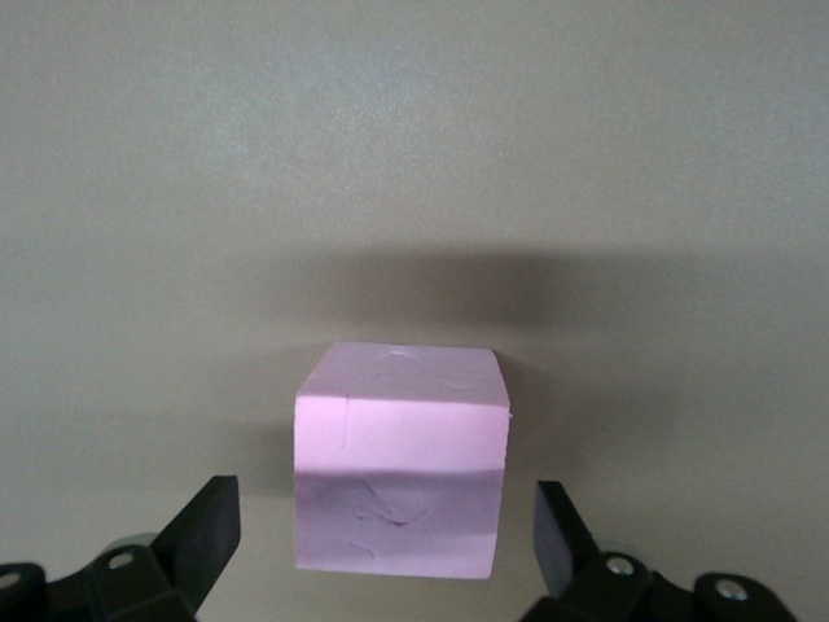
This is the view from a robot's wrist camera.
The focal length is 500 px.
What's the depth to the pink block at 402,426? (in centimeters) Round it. around 15 cm
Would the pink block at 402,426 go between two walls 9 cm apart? yes
